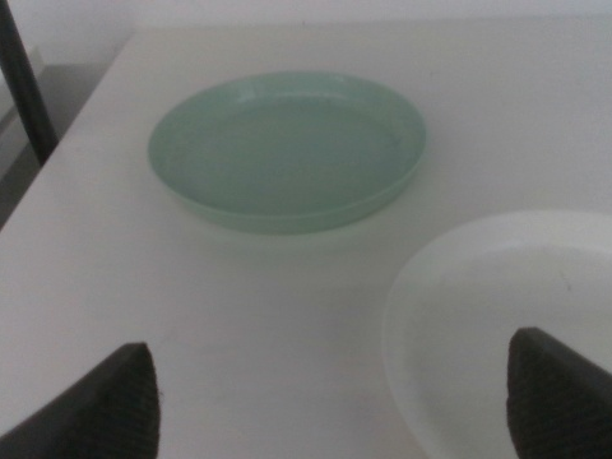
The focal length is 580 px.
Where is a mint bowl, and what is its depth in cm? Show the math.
Position in the image: (287, 152)
Opposite edges: (148, 153), (421, 153)
Apparent size = 421 - 148 = 273 px
True size ≈ 18.4 cm
Distance from the camera = focal length · true size / apparent size = 580 · 18.4 / 273 = 39.1 cm
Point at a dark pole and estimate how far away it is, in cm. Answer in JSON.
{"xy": [19, 77], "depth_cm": 39.4}
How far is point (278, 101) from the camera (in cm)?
46.5
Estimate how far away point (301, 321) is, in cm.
29.4
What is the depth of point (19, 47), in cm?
38.6
